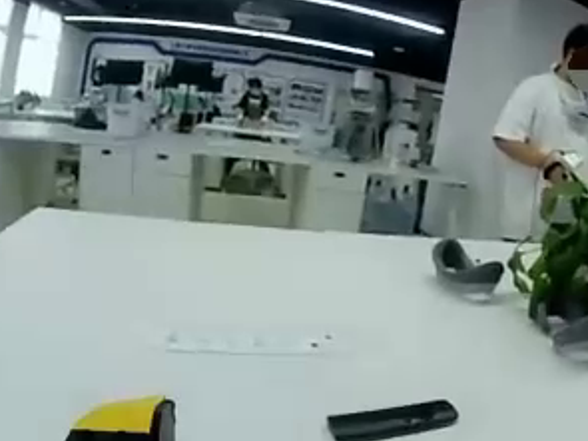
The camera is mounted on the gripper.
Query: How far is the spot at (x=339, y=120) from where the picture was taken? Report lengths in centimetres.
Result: ~318 cm.
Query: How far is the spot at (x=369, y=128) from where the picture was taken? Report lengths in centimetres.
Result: ~314 cm.
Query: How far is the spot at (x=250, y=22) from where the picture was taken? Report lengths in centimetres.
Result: ~449 cm.
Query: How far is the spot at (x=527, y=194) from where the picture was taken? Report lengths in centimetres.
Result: ~141 cm.
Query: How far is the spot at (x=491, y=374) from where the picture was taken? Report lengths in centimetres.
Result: ~52 cm.
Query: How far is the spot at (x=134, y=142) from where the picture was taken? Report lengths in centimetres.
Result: ~239 cm.
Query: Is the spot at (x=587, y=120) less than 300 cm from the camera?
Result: Yes.
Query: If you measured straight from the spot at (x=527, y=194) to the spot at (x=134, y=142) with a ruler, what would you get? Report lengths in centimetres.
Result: ~213 cm.
